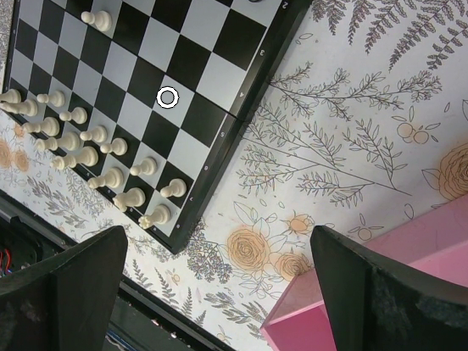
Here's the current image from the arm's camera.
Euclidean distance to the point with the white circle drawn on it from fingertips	16.2 cm
